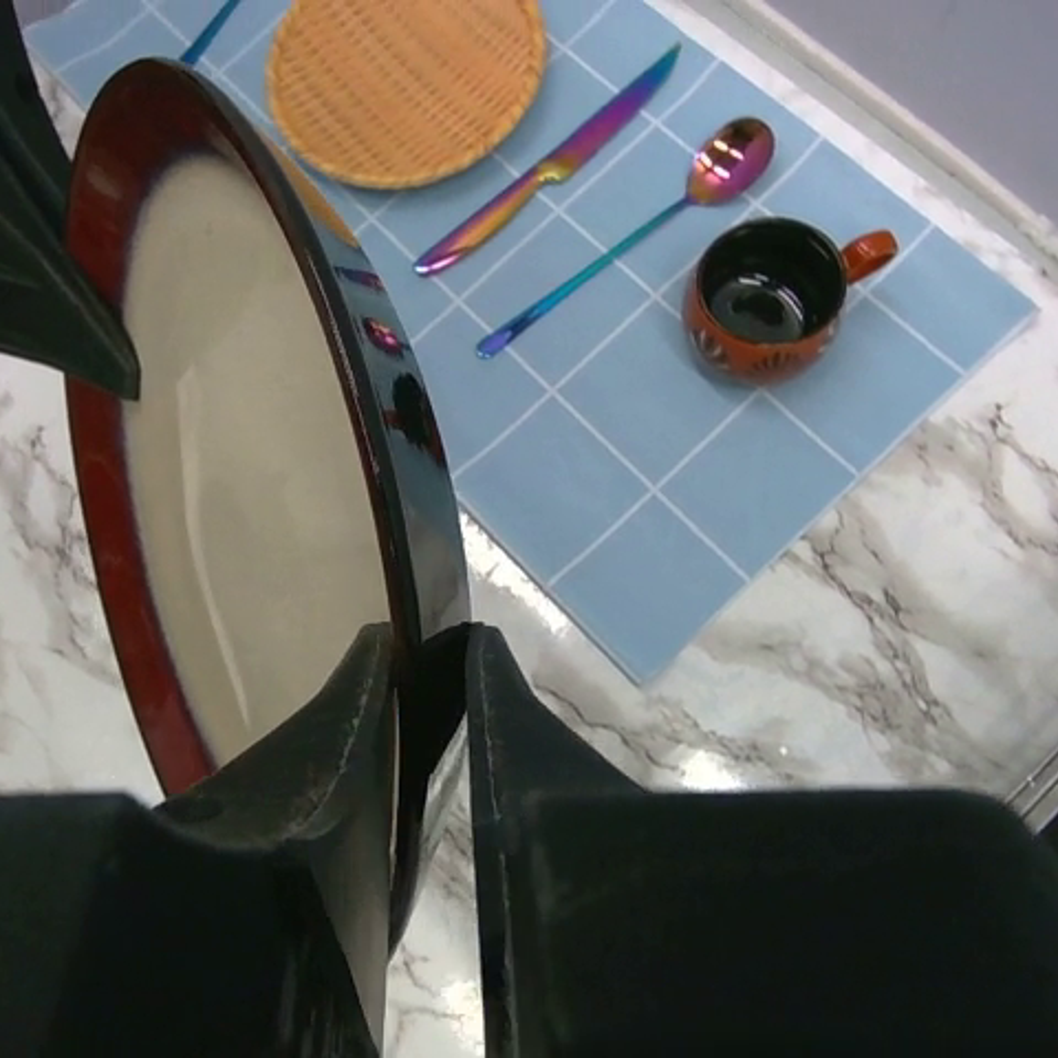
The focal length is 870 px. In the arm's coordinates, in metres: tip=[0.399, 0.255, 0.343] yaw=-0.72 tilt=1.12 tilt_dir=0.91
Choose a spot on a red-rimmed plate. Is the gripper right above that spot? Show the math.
Red-rimmed plate: pixel (270, 501)
Where the gripper would land: (438, 647)
Error right in the picture: about -0.052 m
Error up in the picture: about 0.044 m
Picture right, in the arm's axes = (cos(yaw), sin(yaw)) = (cos(-0.72), sin(-0.72)) = (0.752, -0.659)
Picture up, in the arm's axes = (-sin(yaw), cos(yaw)) = (0.659, 0.752)
Move = error right * picture right + error up * picture up = -0.052 * (0.752, -0.659) + 0.044 * (0.659, 0.752) = (-0.010, 0.067) m
Target = tip + move = (0.399, 0.255) + (-0.010, 0.067) = (0.389, 0.322) m
Length of the move = sqrt((-0.010)^2 + 0.067^2) = 0.068 m
Lined up (within 0.02 m)? 0.068 >= 0.02, so no
